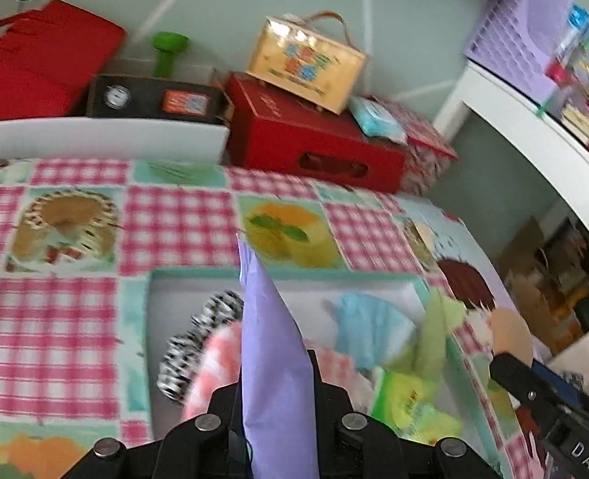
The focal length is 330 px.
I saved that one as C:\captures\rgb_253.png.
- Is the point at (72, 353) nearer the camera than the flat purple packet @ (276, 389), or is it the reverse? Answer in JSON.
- {"value": "flat purple packet @ (276, 389)"}
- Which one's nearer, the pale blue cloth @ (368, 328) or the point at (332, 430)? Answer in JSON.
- {"value": "point at (332, 430)"}
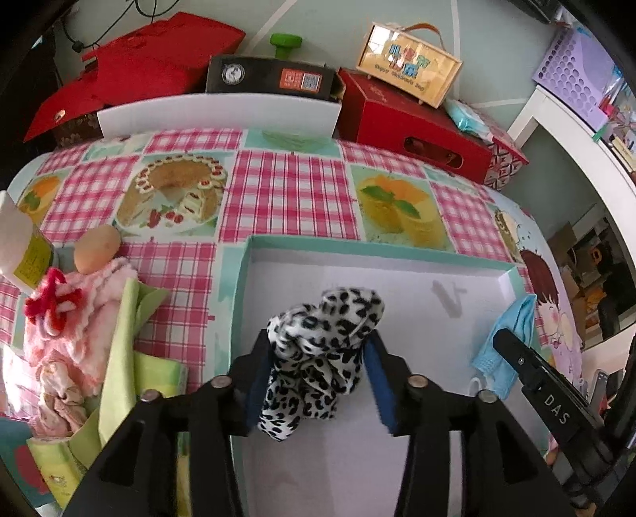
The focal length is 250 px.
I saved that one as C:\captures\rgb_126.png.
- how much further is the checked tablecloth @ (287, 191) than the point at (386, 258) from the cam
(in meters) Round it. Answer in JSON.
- {"value_m": 0.03}
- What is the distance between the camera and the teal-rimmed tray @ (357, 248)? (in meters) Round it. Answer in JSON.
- {"value_m": 0.18}
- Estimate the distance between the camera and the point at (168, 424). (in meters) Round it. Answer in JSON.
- {"value_m": 0.06}
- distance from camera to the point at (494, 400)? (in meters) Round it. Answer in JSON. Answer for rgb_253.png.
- {"value_m": 0.30}
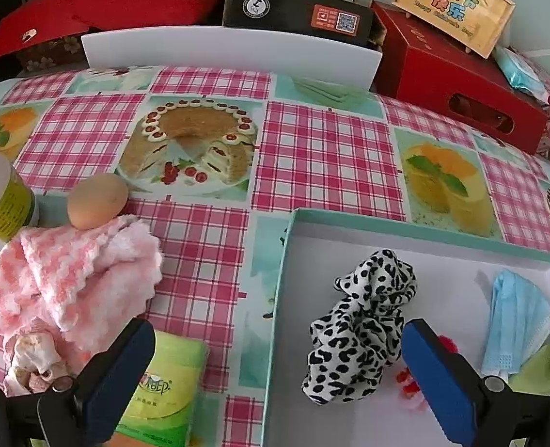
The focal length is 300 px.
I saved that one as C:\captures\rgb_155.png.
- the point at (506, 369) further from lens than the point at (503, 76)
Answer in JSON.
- {"value": false}
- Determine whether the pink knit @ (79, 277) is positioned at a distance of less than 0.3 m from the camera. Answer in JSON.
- {"value": true}
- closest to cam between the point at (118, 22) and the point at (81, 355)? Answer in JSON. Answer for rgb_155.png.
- {"value": "point at (81, 355)"}
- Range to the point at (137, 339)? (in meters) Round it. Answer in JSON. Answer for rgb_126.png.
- {"value_m": 0.13}
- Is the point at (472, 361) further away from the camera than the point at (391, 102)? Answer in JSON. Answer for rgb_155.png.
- {"value": false}
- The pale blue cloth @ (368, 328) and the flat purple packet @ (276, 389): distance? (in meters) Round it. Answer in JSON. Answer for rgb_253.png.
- {"value_m": 0.22}
